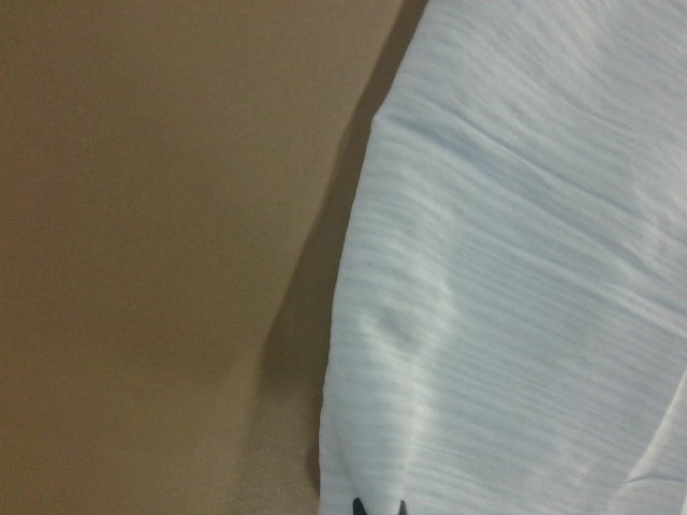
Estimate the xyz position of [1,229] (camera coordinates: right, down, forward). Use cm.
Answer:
(-9.2, -0.8, 13.4)

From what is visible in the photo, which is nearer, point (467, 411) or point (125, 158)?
point (125, 158)

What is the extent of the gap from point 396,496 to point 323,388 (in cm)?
3.9

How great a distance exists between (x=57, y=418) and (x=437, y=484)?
0.12m

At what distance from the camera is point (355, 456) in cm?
15.2

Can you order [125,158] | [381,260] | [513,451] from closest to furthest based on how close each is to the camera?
[125,158] < [381,260] < [513,451]

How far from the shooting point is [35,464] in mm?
142

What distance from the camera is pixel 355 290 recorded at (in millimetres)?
157

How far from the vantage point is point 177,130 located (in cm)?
14.3

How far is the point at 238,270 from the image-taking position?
0.15 m

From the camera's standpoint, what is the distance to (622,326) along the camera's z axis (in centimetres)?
19.0

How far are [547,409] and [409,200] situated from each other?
0.09 metres

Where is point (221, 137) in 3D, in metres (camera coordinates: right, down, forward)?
(-0.036, -0.036, 0.147)

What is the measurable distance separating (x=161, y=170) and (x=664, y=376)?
20.2 centimetres

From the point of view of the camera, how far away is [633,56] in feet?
0.59

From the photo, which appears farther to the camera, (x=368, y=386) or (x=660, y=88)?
(x=660, y=88)

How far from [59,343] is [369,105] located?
0.12 metres

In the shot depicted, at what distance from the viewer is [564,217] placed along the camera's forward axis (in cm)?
17.9

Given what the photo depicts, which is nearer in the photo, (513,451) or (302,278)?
(302,278)

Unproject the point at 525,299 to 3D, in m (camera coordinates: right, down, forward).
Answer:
(0.064, 0.014, 0.177)

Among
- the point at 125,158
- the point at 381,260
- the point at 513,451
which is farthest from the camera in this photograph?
the point at 513,451

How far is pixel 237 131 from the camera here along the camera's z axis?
14.8 cm

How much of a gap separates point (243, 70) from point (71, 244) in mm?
70
